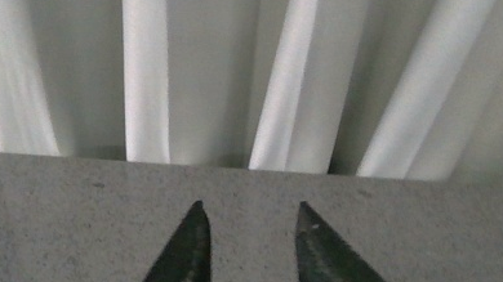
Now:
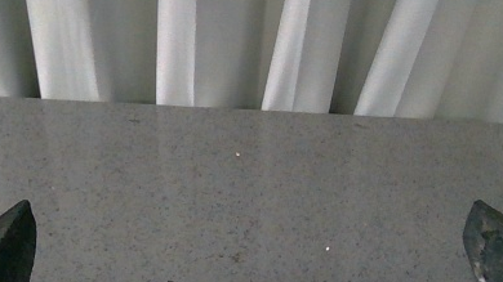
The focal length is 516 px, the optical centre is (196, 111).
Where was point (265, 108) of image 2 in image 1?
[252, 167]
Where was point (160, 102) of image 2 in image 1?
[131, 158]
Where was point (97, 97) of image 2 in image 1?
[57, 151]
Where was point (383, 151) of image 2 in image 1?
[392, 229]
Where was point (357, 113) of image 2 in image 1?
[361, 175]
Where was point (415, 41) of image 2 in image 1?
[434, 101]
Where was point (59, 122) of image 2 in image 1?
[10, 187]
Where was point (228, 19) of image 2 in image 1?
[209, 69]
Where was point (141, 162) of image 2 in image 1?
[100, 247]
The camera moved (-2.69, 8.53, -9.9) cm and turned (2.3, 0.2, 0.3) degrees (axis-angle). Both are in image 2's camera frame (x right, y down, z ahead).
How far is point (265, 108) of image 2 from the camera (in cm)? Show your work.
Match in image 1: (252, 167)
Lens distortion: small
Without the rotation = (252, 167) rotated by (-2.3, -0.2, -0.3) degrees = (251, 188)
Shift in y = 188 - 108 = 80 px
Pixels from centre = 188 - 111 = 77 px
Depth = (focal length * move down - pixels from centre * move ahead) / shift = (516 * 8.53 - 77 * (-9.9)) / 80 = (4401.48 - (-762.3)) / 80 = 5163.78 / 80 = 64.5 cm
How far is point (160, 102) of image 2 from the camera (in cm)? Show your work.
Match in image 1: (131, 158)
Lens distortion: small
Without the rotation = (131, 158) rotated by (-2.3, -0.2, -0.3) degrees = (129, 179)
Shift in y = 179 - 102 = 77 px
Pixels from centre = 179 - 111 = 68 px
Depth = (focal length * move down - pixels from centre * move ahead) / shift = (516 * 8.53 - 68 * (-9.9)) / 77 = (4401.48 - (-673.2)) / 77 = 5074.68 / 77 = 65.9 cm
